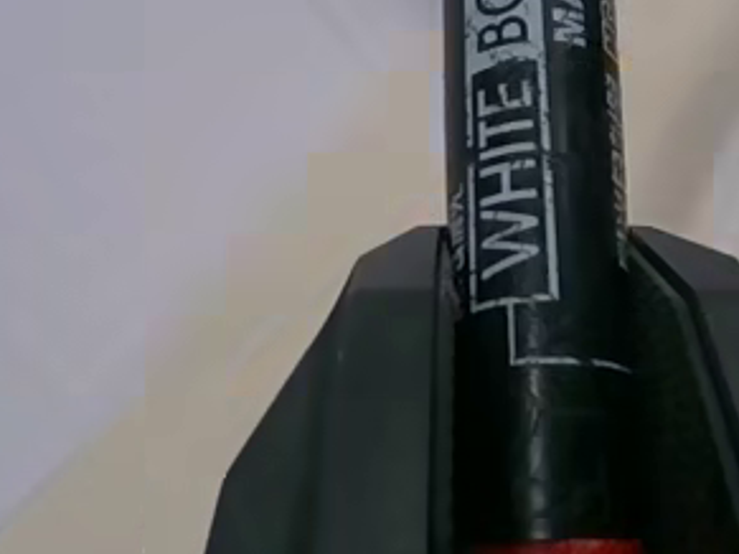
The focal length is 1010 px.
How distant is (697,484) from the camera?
67 millimetres

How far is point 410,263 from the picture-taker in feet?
0.269

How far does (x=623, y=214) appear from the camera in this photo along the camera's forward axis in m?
0.090

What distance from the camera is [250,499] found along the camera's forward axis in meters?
0.066

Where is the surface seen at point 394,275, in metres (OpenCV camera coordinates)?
(0.002, 0.000, 0.080)

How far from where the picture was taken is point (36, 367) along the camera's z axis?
0.633m

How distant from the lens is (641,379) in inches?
3.23

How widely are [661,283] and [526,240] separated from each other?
12 millimetres

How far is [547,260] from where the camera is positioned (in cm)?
8.4

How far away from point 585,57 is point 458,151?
0.015 meters

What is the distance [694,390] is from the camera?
0.224 ft

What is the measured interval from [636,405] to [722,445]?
1.8 cm

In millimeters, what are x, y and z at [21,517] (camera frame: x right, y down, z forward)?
(-205, 142, 630)

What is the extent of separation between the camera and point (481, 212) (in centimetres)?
8.8

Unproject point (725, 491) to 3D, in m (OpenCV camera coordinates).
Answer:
(0.023, 0.014, 0.063)

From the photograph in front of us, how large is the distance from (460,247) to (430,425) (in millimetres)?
25
